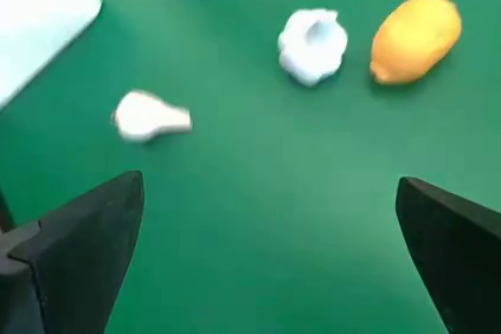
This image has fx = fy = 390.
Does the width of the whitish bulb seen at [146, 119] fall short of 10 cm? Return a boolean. true
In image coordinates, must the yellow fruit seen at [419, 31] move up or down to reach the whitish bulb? down
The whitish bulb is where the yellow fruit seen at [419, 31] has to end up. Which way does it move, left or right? left
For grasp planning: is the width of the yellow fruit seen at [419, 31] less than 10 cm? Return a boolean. true
